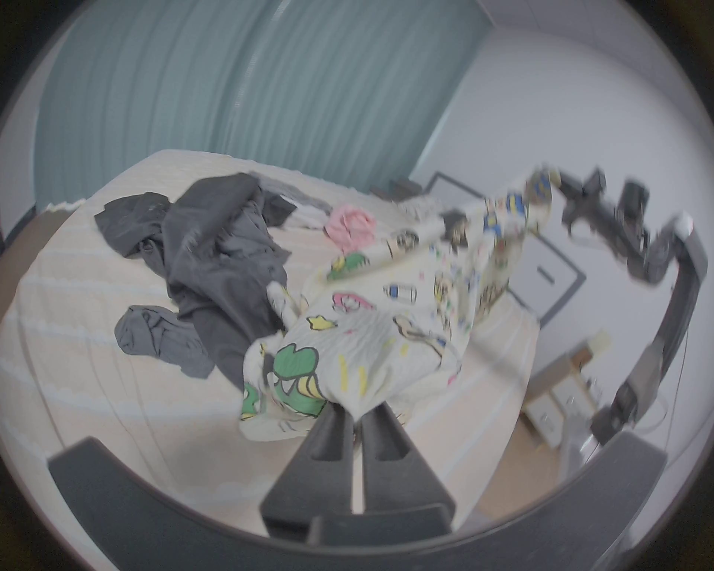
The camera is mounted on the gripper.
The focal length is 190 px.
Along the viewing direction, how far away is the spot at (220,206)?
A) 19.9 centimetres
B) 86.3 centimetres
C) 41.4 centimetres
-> A
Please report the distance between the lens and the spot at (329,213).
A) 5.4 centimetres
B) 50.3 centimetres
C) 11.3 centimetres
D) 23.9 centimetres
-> B
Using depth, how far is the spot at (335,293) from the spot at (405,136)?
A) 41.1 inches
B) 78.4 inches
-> B
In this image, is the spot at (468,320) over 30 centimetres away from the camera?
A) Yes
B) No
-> B
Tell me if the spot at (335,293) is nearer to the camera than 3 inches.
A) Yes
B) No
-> B
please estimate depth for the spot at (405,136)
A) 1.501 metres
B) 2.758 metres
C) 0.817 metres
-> A
